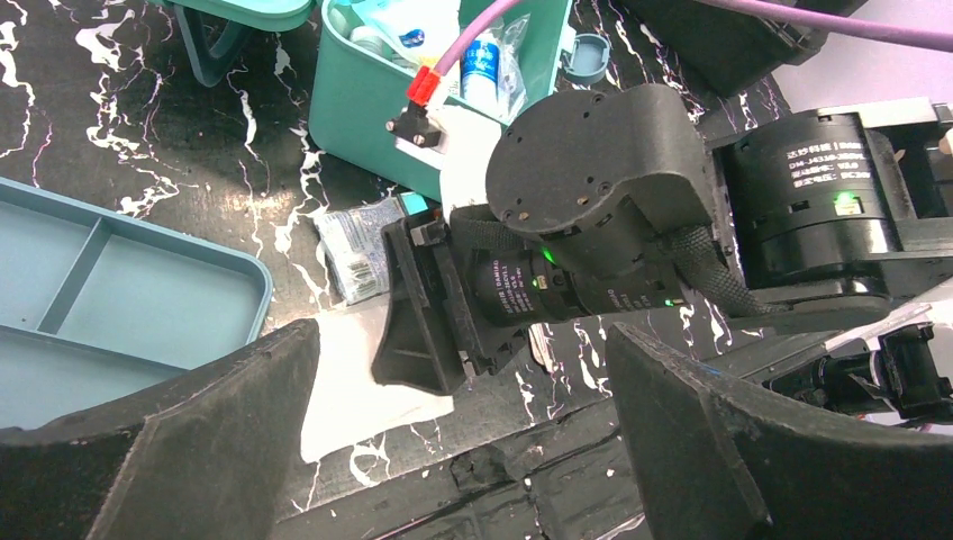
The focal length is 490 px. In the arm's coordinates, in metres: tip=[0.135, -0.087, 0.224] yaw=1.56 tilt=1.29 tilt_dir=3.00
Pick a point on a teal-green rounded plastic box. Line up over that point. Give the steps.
Teal-green rounded plastic box: pixel (359, 98)
Where the gripper would land: (338, 407)
Offset right in the picture: about -0.020 m (as if seen from straight overhead; perspective puts the point's pixel right of the landing spot)
Offset up in the picture: about 0.189 m
Picture right, in the arm's axes = (cos(yaw), sin(yaw)) = (cos(1.56), sin(1.56)) = (0.011, 1.000)
Picture up, in the arm's axes = (-sin(yaw), cos(yaw)) = (-1.000, 0.011)
Move = offset right * picture right + offset up * picture up = -0.020 * (0.011, 1.000) + 0.189 * (-1.000, 0.011) = (-0.189, -0.018) m
Goal = tip + move = (0.135, -0.087) + (-0.189, -0.018) = (-0.054, -0.105) m
Distance to move = sqrt((-0.189)^2 + (-0.018)^2) = 0.190 m
Lined up before the move (within 0.02 m)? 0.190 >= 0.02, so no
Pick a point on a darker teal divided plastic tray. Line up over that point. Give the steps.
Darker teal divided plastic tray: pixel (134, 300)
Where the gripper would land: (338, 407)
Offset right in the picture: about -0.134 m
Offset up in the picture: about 0.059 m
Picture right, in the arm's axes = (cos(yaw), sin(yaw)) = (cos(1.56), sin(1.56)) = (0.011, 1.000)
Picture up, in the arm's axes = (-sin(yaw), cos(yaw)) = (-1.000, 0.011)
Move = offset right * picture right + offset up * picture up = -0.134 * (0.011, 1.000) + 0.059 * (-1.000, 0.011) = (-0.060, -0.133) m
Goal = tip + move = (0.135, -0.087) + (-0.060, -0.133) = (0.075, -0.220) m
Distance to move = sqrt((-0.060)^2 + (-0.133)^2) = 0.146 m
Lined up before the move (within 0.02 m)? 0.146 >= 0.02, so no
